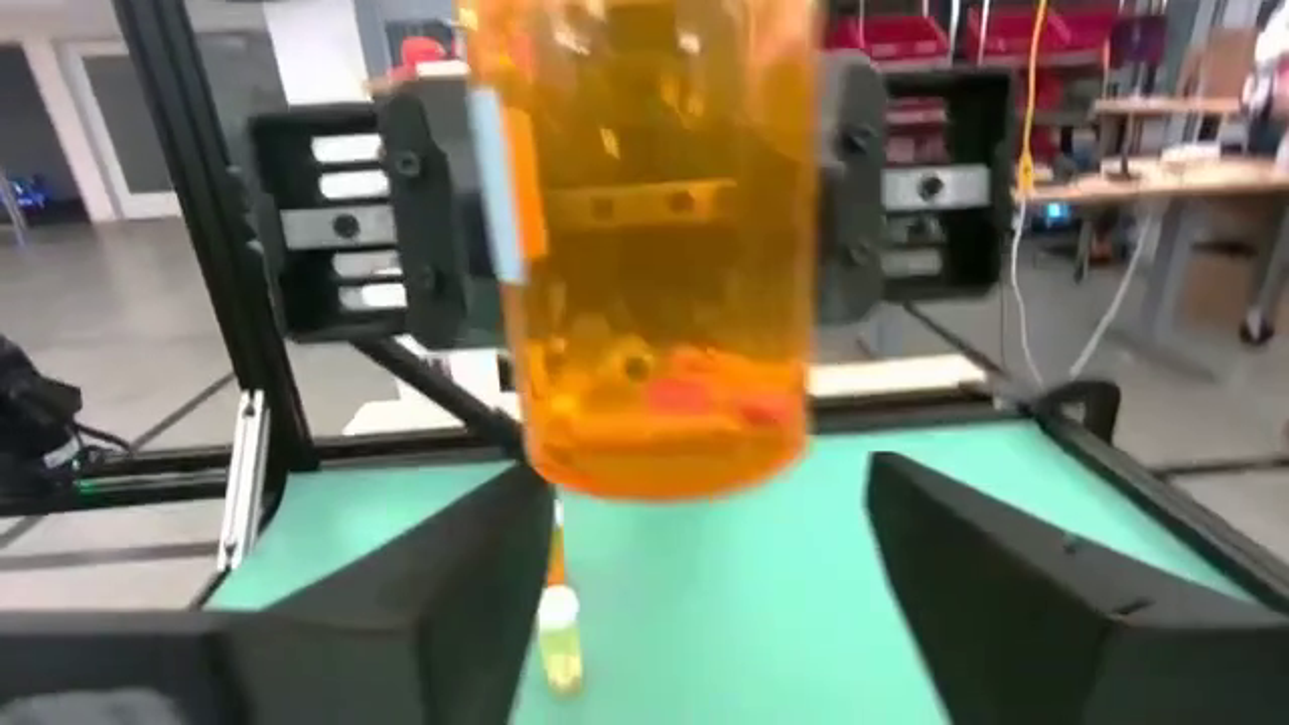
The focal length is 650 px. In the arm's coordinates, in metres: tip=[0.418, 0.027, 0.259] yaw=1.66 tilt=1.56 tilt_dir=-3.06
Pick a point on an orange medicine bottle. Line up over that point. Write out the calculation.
Orange medicine bottle: pixel (641, 97)
Going straight down, the gripper lands at: (710, 475)
Gap right in the image ≈ -0.006 m
Gap up in the image ≈ -0.003 m
Image right, in the arm's axes = (cos(yaw), sin(yaw)) = (cos(1.66), sin(1.66)) = (-0.089, 0.996)
Image up, in the arm's axes = (-sin(yaw), cos(yaw)) = (-0.996, -0.089)
Move = gap right × image right + gap up × image up = -0.006 × (-0.089, 0.996) + (-0.003) × (-0.996, -0.089) = (0.004, -0.006) m
Goal = tip + move = (0.418, 0.027) + (0.004, -0.006) = (0.422, 0.021) m
Length of the move = √(0.004² + (-0.006)²) = 0.007 m
Lined up to begin with (within 0.02 m)? 0.007 < 0.02, so yes
